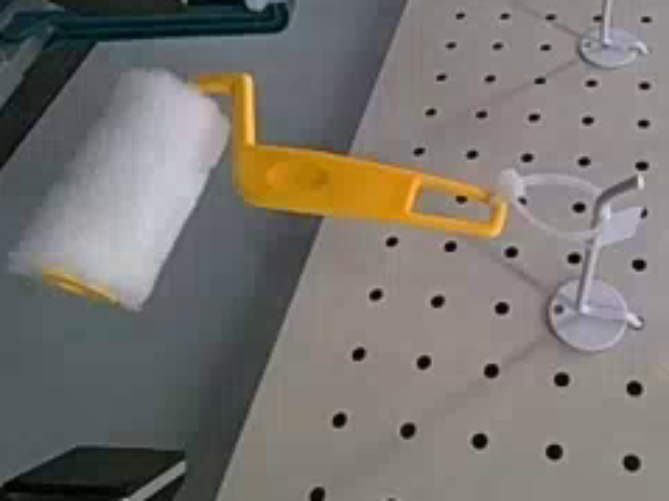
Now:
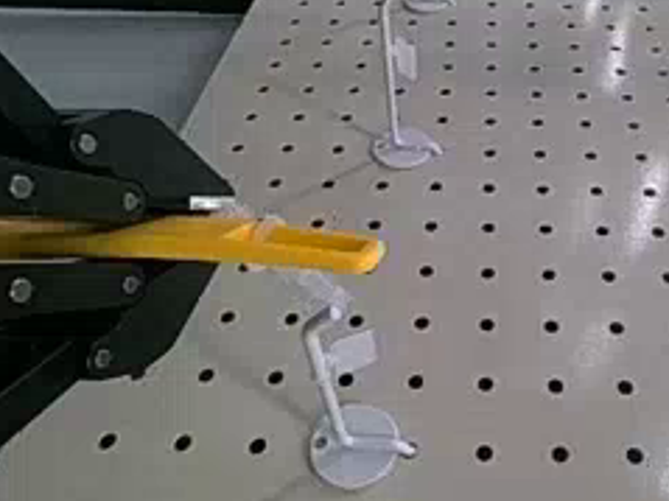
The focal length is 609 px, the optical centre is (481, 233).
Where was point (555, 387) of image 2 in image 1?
out of view
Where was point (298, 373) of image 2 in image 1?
[531, 250]
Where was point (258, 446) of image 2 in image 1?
[502, 308]
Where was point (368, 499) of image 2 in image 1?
[603, 360]
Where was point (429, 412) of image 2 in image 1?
[653, 292]
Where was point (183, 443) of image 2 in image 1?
[438, 301]
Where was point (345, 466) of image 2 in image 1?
[582, 331]
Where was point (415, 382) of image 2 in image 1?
[638, 264]
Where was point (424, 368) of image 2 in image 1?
[645, 253]
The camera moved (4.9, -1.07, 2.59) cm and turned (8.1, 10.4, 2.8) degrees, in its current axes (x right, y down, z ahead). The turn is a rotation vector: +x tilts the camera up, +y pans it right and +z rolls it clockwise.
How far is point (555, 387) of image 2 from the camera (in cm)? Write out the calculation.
In image 1: out of view, so can't triangulate
Depth by eye ~ 25.1 cm
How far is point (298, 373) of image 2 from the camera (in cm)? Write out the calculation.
In image 1: (531, 250)
Lens distortion: small
Without the rotation = (531, 250) rotated by (-8.1, -10.4, -2.8) degrees = (423, 338)
Disparity in x = 423 - 298 = 125 px
Pixels from centre = 423 - 481 = -58 px
Depth = (focal length * move right - pixels from centre * move ahead) / disparity = (609 * 4.9 - (-58) * 2.59) / 125 = (2984.1 - (-150.22)) / 125 = 3134.32 / 125 = 25.1 cm
